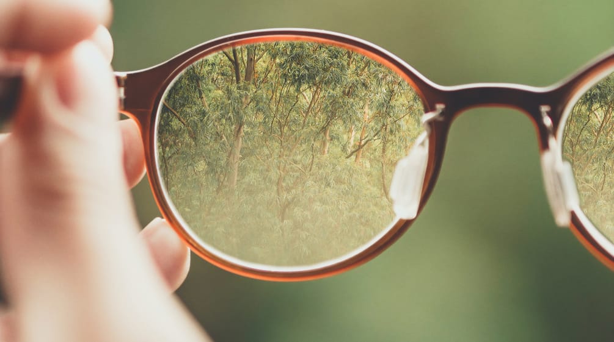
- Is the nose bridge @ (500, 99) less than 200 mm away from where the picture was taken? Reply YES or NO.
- YES
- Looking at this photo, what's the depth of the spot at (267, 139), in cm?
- 9.9 cm
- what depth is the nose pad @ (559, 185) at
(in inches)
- 3.5 in
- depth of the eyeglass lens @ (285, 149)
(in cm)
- 9.9 cm
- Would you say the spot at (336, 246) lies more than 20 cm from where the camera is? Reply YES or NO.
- NO
